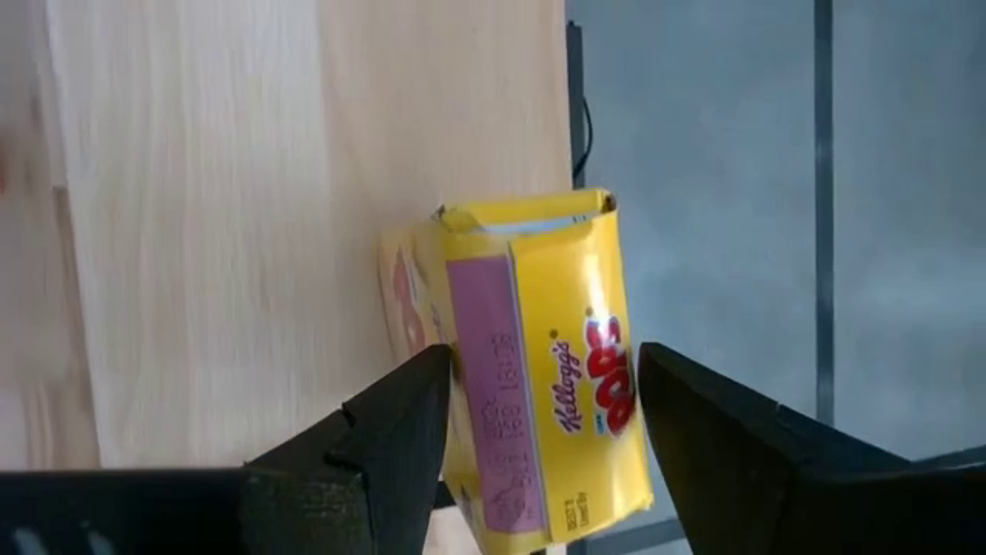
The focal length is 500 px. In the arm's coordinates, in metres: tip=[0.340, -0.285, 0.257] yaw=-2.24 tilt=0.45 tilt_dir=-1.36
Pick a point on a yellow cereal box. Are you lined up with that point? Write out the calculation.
Yellow cereal box: pixel (530, 370)
Where the gripper would land: (551, 364)
Gap right in the image ~ -0.008 m
Gap up in the image ~ 0.001 m
Image right, in the arm's axes = (cos(yaw), sin(yaw)) = (cos(-2.24), sin(-2.24)) = (-0.620, -0.784)
Image up, in the arm's axes = (-sin(yaw), cos(yaw)) = (0.784, -0.620)
Move = gap right * image right + gap up * image up = -0.008 * (-0.620, -0.784) + 0.001 * (0.784, -0.620) = (0.006, 0.006) m
Target = tip + move = (0.340, -0.285) + (0.006, 0.006) = (0.346, -0.279) m
Length of the move = sqrt(0.006**2 + 0.006**2) = 0.008 m
Lined up (within 0.02 m)? 0.008 < 0.02, so yes
